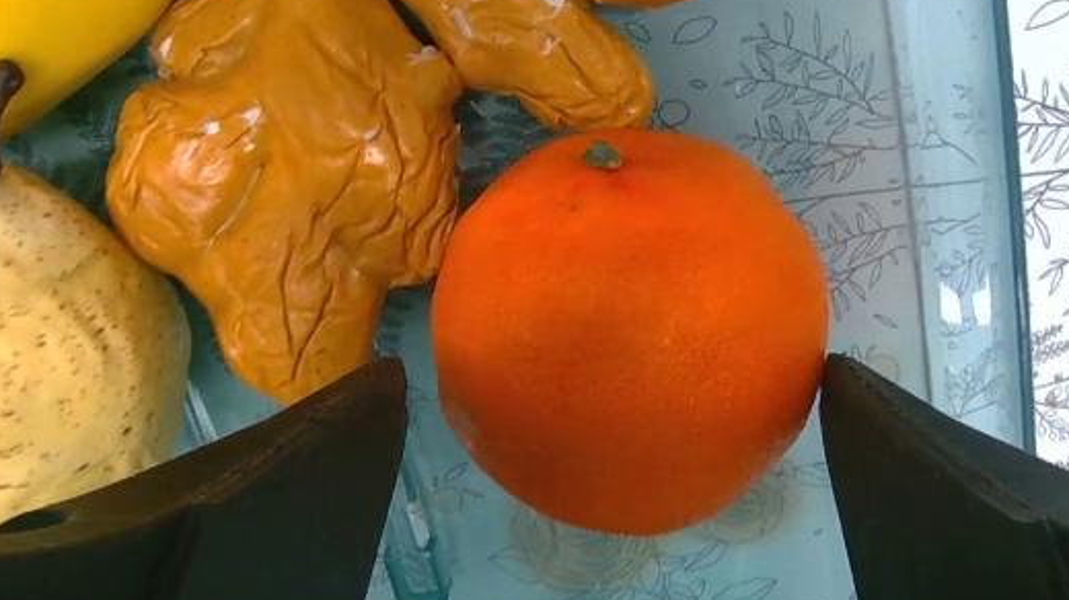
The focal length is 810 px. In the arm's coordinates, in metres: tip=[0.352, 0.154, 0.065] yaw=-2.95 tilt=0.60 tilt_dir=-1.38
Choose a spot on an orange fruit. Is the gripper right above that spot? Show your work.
Orange fruit: pixel (630, 307)
Going straight down, the gripper lands at: (611, 377)
Error right in the picture ~ 0.003 m
Error up in the picture ~ 0.019 m
Picture right, in the arm's axes = (cos(yaw), sin(yaw)) = (cos(-2.95), sin(-2.95)) = (-0.982, -0.190)
Picture up, in the arm's axes = (-sin(yaw), cos(yaw)) = (0.190, -0.982)
Move = error right * picture right + error up * picture up = 0.003 * (-0.982, -0.190) + 0.019 * (0.190, -0.982) = (0.001, -0.019) m
Target = tip + move = (0.352, 0.154) + (0.001, -0.019) = (0.353, 0.135) m
Length of the move = sqrt(0.001**2 + (-0.019)**2) = 0.019 m
Lined up (within 0.02 m)? 0.019 < 0.02, so yes
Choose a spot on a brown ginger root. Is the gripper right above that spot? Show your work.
Brown ginger root: pixel (282, 171)
Going straight down, the gripper lands at: (611, 377)
Error right in the picture ~ -0.062 m
Error up in the picture ~ 0.036 m
Picture right, in the arm's axes = (cos(yaw), sin(yaw)) = (cos(-2.95), sin(-2.95)) = (-0.982, -0.190)
Picture up, in the arm's axes = (-sin(yaw), cos(yaw)) = (0.190, -0.982)
Move = error right * picture right + error up * picture up = -0.062 * (-0.982, -0.190) + 0.036 * (0.190, -0.982) = (0.068, -0.024) m
Target = tip + move = (0.352, 0.154) + (0.068, -0.024) = (0.420, 0.130) m
Length of the move = sqrt(0.068**2 + (-0.024)**2) = 0.072 m
Lined up (within 0.02 m)? 0.072 >= 0.02, so no
